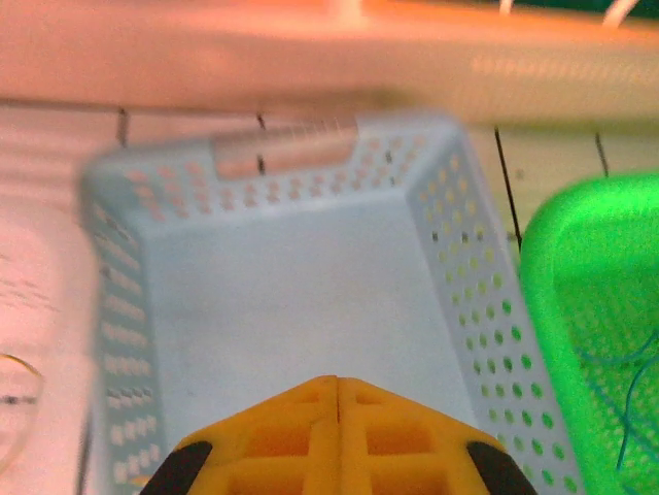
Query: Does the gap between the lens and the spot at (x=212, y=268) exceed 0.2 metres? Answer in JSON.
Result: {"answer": true}
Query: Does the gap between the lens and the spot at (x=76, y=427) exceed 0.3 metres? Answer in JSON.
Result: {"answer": false}
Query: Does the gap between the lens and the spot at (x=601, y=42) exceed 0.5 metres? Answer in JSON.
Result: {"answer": false}
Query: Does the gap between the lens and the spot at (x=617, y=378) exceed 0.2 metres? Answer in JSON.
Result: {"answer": true}
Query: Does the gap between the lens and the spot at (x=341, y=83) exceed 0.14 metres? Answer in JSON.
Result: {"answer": true}
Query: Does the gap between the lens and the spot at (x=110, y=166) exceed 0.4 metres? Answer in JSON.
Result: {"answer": false}
